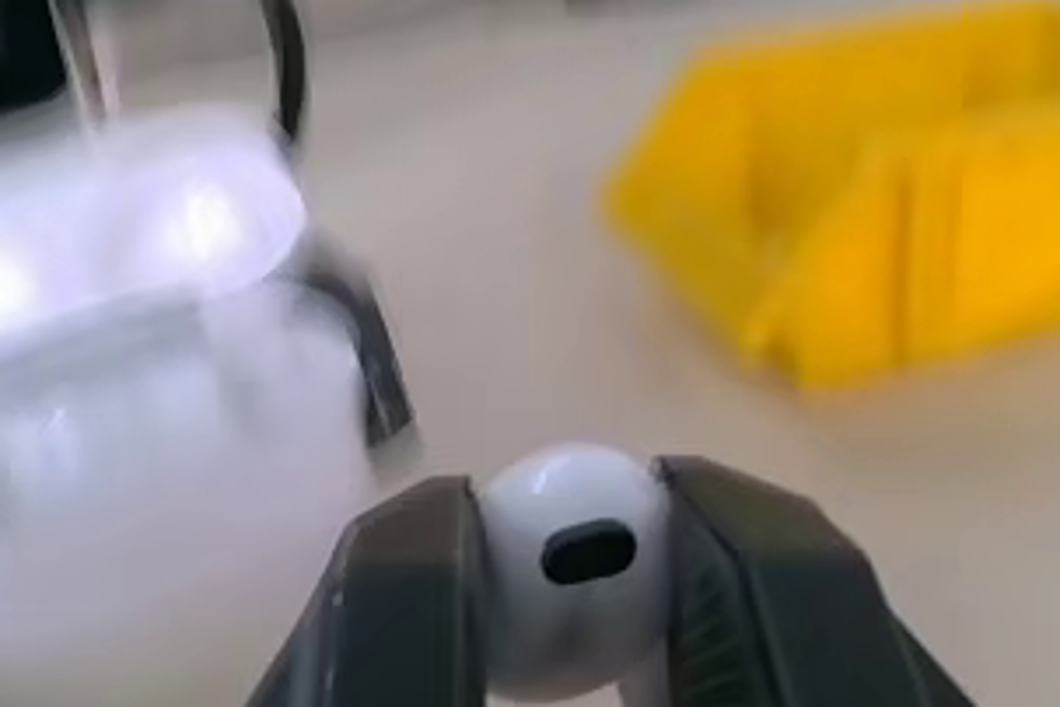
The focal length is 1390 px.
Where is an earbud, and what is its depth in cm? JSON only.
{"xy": [571, 516], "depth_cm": 9.1}
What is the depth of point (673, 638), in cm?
8.8
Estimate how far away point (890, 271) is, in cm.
39.9
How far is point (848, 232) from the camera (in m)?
0.389
